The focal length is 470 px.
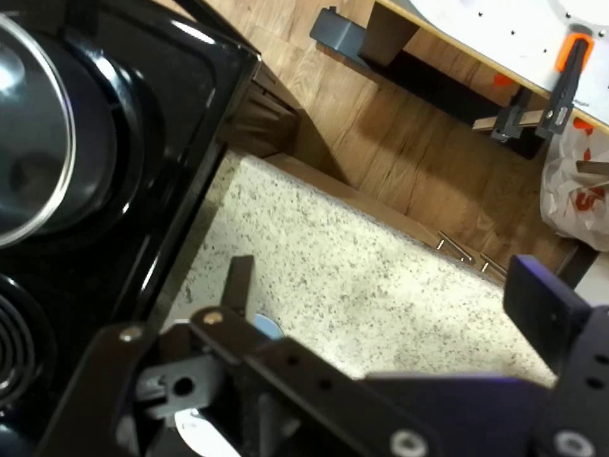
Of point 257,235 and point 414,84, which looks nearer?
point 257,235

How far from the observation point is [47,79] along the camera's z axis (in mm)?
368

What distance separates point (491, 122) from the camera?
0.665 meters

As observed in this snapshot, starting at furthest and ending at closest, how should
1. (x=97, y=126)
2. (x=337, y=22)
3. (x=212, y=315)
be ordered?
(x=337, y=22) > (x=97, y=126) > (x=212, y=315)

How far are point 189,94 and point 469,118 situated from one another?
0.951 m

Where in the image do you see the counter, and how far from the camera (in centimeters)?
[344, 285], 52.0 centimeters

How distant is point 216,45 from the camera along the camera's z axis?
42.4 cm

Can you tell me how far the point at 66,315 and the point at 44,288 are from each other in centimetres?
3.5

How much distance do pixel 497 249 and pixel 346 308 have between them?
929mm

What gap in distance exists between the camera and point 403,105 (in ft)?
4.110

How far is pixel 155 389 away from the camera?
0.108 m

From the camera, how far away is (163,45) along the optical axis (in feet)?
1.395

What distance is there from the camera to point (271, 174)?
19.79 inches

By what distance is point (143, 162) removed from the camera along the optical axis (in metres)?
0.437

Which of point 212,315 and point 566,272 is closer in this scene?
point 212,315

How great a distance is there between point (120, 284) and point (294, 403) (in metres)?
0.425

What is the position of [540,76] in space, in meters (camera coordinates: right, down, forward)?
(0.253, -0.164, 0.505)

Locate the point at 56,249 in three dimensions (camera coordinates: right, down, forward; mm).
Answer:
(-244, 20, 455)
